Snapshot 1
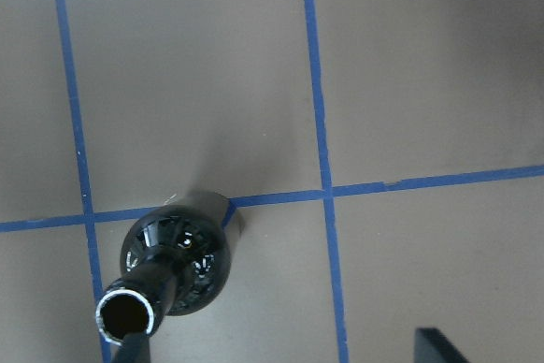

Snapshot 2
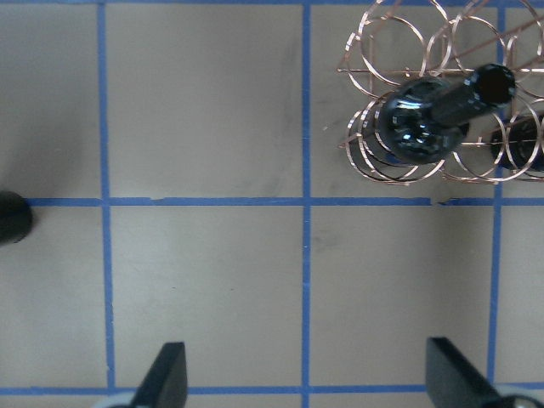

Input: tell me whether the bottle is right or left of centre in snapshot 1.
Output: left
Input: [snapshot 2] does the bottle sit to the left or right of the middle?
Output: right
